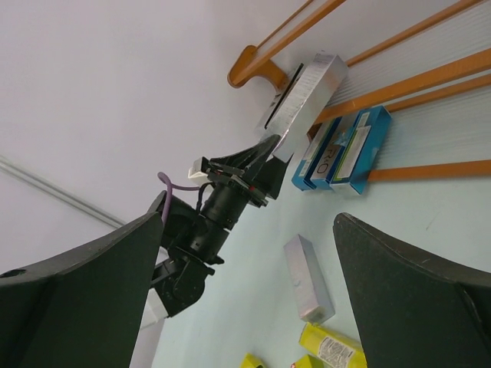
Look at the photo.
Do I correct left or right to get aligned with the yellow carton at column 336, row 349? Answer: right
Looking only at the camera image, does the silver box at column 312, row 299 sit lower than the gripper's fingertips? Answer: yes
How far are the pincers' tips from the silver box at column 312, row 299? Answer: 37.4 centimetres
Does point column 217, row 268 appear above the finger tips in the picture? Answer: no
